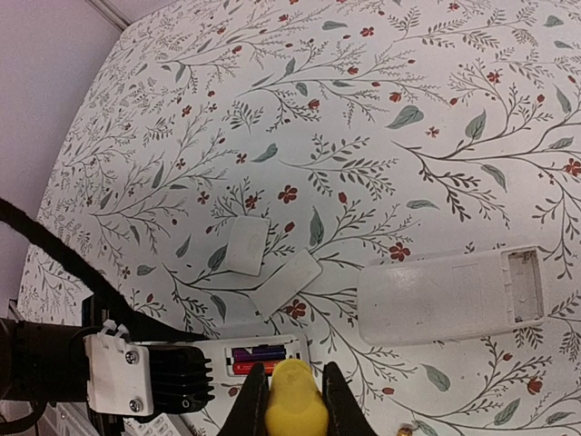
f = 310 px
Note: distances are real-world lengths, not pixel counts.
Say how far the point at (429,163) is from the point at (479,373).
16.0 cm
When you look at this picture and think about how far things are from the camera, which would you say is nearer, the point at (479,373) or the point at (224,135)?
the point at (479,373)
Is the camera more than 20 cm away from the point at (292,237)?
yes
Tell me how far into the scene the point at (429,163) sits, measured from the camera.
22.2 cm
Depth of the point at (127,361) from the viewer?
12.9 cm
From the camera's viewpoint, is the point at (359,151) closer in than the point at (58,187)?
yes
